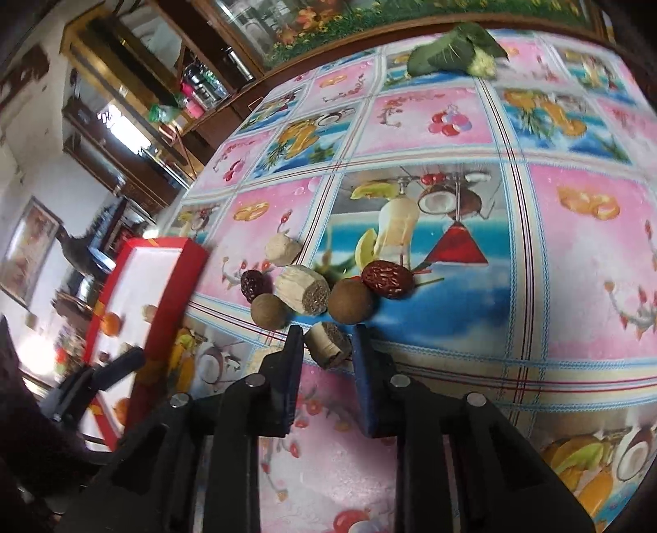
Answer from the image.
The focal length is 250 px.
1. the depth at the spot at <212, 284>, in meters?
0.216 meters.
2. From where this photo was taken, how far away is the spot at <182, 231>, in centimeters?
31.4 centimeters.
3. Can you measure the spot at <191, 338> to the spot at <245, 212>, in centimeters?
13.6 centimeters.
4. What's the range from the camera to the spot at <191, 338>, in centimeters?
19.4 centimeters.
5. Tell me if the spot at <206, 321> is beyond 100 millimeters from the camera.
Yes.
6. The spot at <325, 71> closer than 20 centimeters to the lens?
No.
